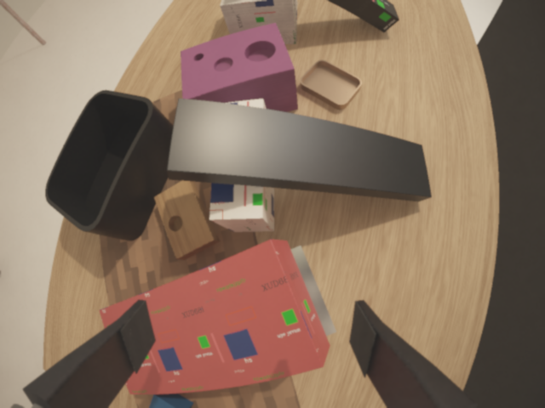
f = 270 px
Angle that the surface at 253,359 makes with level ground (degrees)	11
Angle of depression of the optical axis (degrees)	74
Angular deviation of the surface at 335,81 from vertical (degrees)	90
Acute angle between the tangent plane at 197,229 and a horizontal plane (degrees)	0
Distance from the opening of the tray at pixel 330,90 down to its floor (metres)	0.01
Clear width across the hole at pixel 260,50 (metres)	0.03
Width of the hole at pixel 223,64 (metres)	0.02
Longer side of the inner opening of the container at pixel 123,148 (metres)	0.15
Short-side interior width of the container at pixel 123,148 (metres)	0.12
